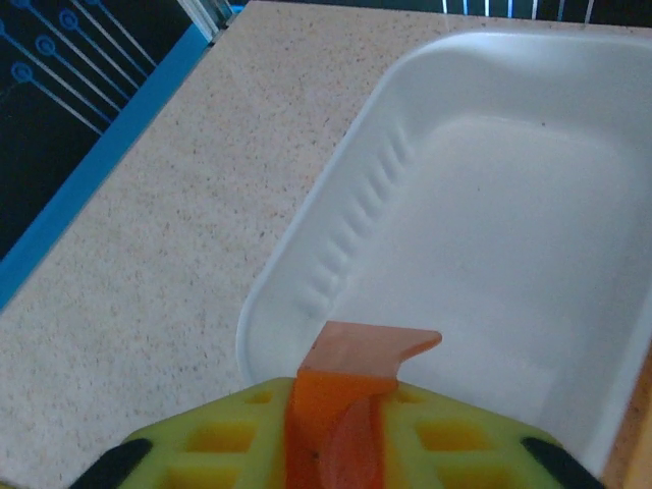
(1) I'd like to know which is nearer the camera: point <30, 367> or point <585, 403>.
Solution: point <585, 403>
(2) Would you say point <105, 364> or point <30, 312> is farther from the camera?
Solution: point <30, 312>
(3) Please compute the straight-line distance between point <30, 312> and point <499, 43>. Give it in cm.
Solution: approx. 45.2 cm
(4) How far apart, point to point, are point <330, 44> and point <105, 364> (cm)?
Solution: approx. 34.6 cm
